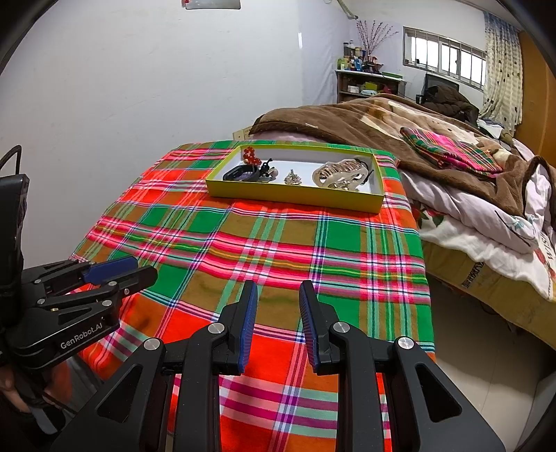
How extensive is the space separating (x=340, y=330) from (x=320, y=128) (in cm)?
59.0

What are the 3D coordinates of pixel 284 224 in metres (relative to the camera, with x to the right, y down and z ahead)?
(0.010, -0.012, 0.285)

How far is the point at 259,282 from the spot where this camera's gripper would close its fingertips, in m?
0.097

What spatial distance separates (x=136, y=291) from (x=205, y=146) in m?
0.509

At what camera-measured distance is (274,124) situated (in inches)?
23.52

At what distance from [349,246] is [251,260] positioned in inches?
4.68

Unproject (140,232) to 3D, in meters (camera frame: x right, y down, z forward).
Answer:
(-0.223, -0.002, 0.302)

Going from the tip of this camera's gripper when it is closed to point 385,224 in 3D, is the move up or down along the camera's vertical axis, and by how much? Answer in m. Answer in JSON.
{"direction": "up", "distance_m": 0.050}

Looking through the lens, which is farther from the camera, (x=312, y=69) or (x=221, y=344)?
(x=312, y=69)

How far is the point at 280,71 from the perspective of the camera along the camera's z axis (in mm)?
1268

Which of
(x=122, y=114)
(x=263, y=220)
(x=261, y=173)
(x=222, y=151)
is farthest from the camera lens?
(x=122, y=114)

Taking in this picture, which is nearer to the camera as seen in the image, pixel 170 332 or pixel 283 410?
pixel 283 410

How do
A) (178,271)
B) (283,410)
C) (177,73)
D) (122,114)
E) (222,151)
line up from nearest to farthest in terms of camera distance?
(283,410) → (178,271) → (222,151) → (122,114) → (177,73)

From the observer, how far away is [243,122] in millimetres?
1270

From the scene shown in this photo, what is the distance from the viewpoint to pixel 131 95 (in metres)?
0.650

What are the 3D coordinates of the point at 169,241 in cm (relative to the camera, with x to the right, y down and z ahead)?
(-15.5, 1.1, 28.2)

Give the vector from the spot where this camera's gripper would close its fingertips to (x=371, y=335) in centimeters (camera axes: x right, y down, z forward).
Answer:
(8.7, 5.7, 3.8)

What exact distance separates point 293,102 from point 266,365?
183.2 cm

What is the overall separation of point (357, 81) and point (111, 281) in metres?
2.643

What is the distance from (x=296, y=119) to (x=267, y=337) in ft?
1.982

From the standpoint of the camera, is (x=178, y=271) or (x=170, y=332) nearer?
(x=170, y=332)

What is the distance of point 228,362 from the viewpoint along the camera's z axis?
2.55 inches

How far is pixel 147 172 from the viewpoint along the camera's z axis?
0.471m

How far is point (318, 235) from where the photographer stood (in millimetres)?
265

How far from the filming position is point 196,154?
0.511 meters

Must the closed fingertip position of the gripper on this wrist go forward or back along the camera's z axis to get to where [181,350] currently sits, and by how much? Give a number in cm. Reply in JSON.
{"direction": "back", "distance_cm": 6.1}

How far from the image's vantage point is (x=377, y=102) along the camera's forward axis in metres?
0.900
